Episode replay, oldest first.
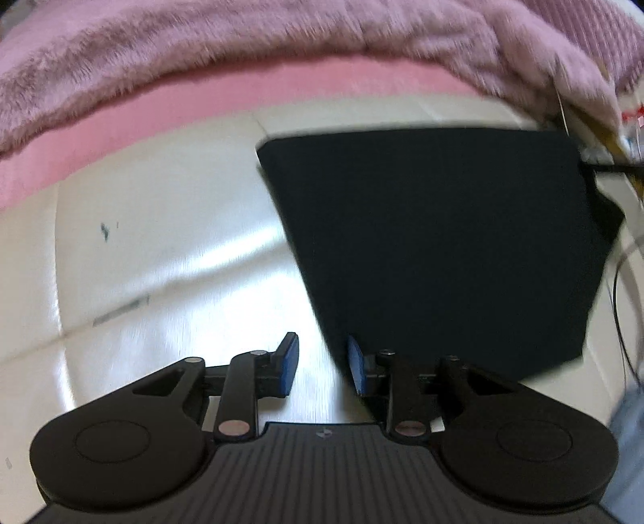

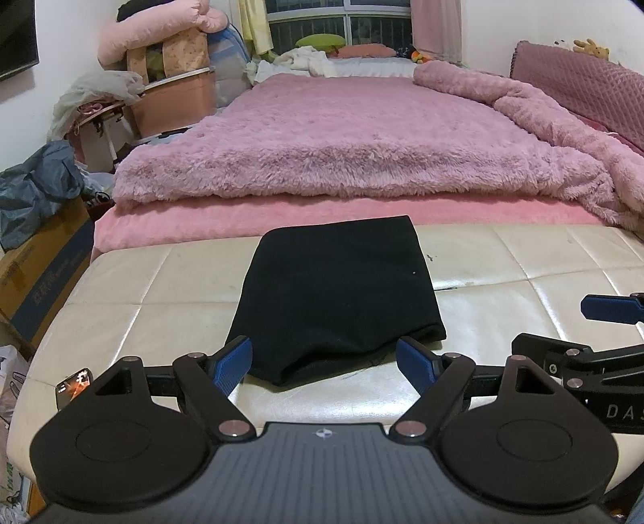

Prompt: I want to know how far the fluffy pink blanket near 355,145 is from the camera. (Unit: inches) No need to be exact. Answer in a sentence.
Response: The depth of the fluffy pink blanket near 355,145 is 20in.

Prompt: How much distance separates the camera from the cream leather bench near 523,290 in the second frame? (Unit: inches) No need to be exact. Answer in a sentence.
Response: Along the camera's viewing axis, the cream leather bench near 523,290 in the second frame is 14in out.

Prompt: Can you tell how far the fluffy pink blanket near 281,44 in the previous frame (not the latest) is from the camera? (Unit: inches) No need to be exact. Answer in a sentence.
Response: The distance between the lens and the fluffy pink blanket near 281,44 in the previous frame (not the latest) is 10in.

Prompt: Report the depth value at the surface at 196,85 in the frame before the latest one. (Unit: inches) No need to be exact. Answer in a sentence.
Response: The surface at 196,85 in the frame before the latest one lies at roughly 10in from the camera.

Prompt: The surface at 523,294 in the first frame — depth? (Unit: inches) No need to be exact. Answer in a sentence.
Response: The distance between the lens and the surface at 523,294 in the first frame is 7in.

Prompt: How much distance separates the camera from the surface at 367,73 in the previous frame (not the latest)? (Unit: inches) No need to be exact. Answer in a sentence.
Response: The camera sees the surface at 367,73 in the previous frame (not the latest) at a depth of 12in.

